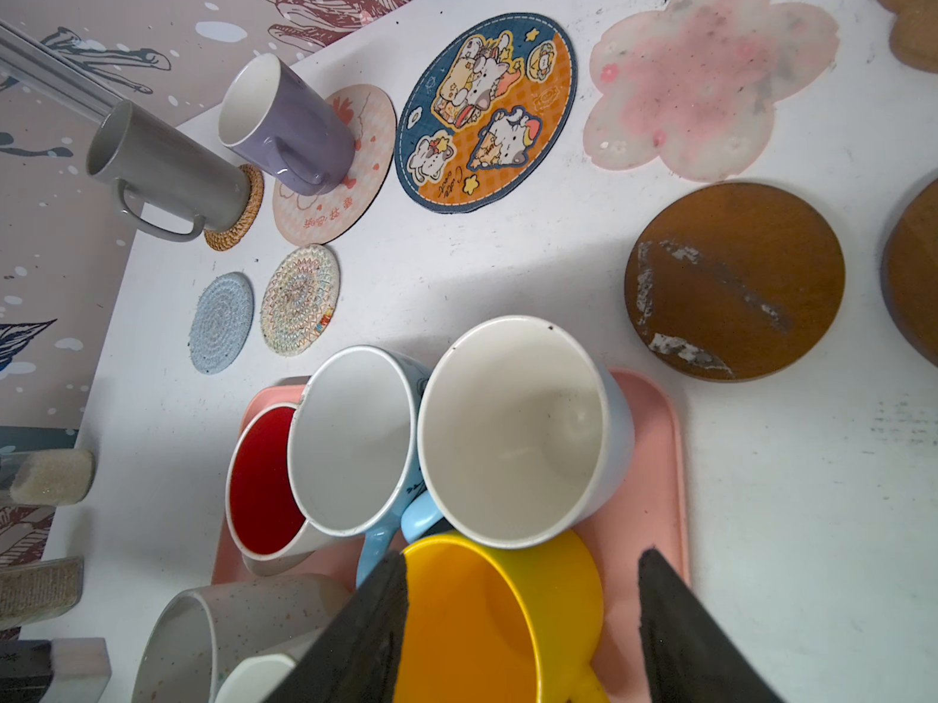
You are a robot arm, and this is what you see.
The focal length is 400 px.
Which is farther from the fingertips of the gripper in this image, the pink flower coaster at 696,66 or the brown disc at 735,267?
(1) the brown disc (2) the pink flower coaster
(2) the pink flower coaster
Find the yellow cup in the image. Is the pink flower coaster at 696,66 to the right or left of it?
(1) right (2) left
(1) right
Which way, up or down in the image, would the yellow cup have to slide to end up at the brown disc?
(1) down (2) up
(2) up
